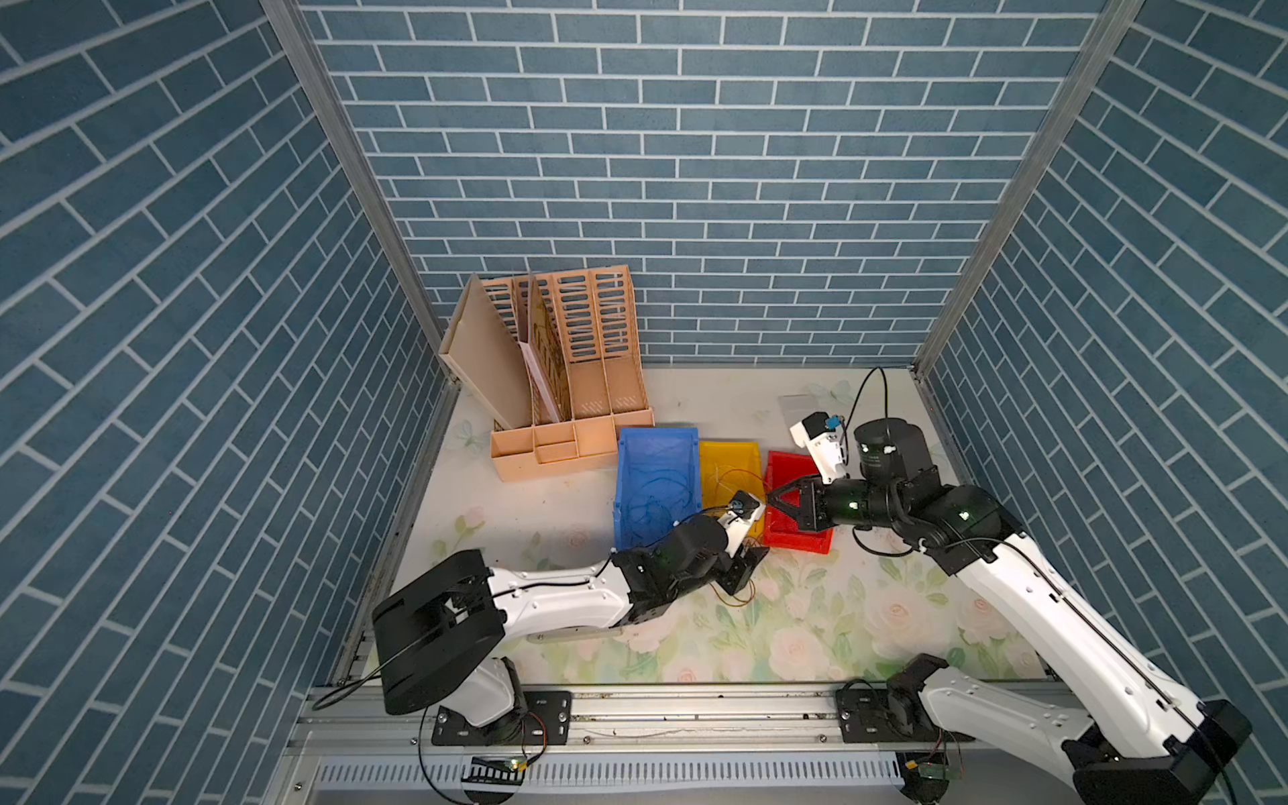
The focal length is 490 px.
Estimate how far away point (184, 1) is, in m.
0.572
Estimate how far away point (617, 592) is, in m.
0.574
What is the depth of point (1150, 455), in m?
0.682
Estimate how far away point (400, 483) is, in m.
1.054
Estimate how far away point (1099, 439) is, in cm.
76.0
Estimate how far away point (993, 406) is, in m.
1.009
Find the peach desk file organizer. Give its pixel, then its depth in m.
(590, 319), 1.116 m
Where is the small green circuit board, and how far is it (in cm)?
(936, 771), 71.7 cm
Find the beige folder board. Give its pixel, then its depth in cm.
(479, 340), 99.0 cm
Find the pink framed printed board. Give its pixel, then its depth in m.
(540, 351), 0.904 m
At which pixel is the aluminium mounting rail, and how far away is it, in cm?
(628, 744), 73.7 cm
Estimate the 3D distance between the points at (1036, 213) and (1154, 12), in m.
0.284
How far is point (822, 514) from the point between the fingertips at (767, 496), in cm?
10.4
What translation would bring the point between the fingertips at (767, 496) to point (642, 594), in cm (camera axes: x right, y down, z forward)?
-17.2, 10.1, -10.7
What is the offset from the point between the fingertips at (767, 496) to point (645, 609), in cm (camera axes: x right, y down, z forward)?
-16.9, 12.0, -10.4
